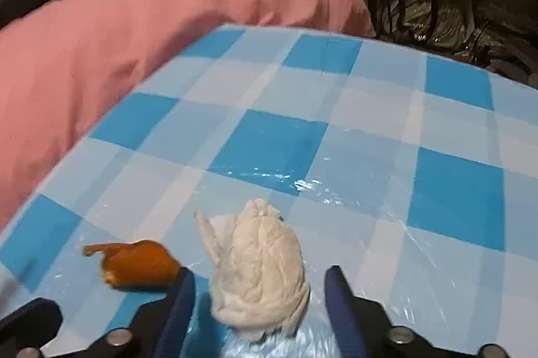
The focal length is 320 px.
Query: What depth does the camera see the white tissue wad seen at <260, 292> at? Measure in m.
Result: about 0.120 metres
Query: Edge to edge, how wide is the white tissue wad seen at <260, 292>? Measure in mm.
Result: about 39 millimetres
